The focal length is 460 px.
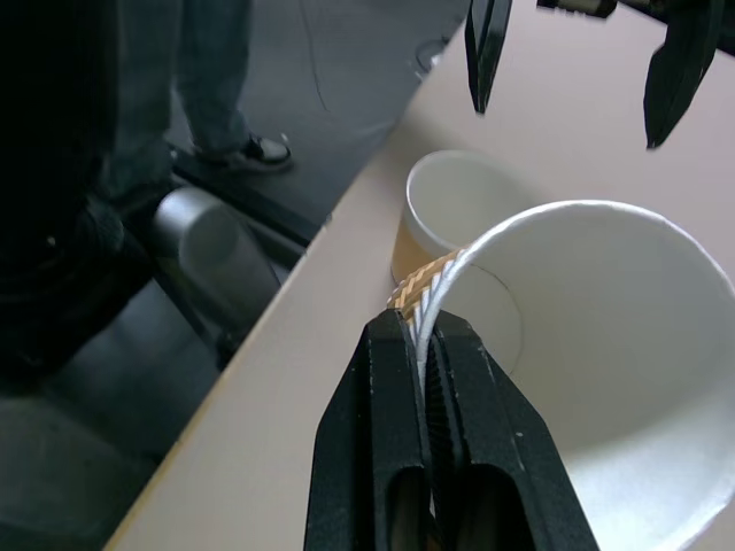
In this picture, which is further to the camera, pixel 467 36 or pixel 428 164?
pixel 428 164

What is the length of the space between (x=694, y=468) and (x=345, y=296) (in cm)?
22.4

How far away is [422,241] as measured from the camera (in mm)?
245

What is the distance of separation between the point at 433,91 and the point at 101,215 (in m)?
0.296

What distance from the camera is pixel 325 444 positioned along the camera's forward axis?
62 mm

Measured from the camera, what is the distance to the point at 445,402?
0.065m

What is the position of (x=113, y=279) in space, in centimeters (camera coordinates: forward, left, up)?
(36.0, 20.0, -0.3)

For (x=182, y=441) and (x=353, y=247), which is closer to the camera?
(x=182, y=441)

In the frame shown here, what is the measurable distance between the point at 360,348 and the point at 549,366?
88mm

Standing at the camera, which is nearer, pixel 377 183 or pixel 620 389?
pixel 620 389

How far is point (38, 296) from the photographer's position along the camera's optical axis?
31.3cm

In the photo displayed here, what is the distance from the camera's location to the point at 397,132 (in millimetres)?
376

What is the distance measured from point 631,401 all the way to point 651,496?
23 mm

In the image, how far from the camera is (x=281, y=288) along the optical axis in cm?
29.8

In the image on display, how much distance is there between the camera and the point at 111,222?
353 millimetres

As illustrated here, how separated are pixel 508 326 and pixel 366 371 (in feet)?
0.283

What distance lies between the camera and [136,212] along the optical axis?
39.5 cm

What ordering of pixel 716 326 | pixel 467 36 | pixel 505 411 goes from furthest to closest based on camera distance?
pixel 467 36
pixel 716 326
pixel 505 411

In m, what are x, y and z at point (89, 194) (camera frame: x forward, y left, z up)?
(0.320, 0.196, 0.058)

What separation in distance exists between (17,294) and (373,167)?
26.7cm

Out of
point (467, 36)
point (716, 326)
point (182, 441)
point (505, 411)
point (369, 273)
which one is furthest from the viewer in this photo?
point (369, 273)

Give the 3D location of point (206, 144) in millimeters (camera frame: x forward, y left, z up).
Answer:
(1097, 381, 321)

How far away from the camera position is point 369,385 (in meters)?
0.066
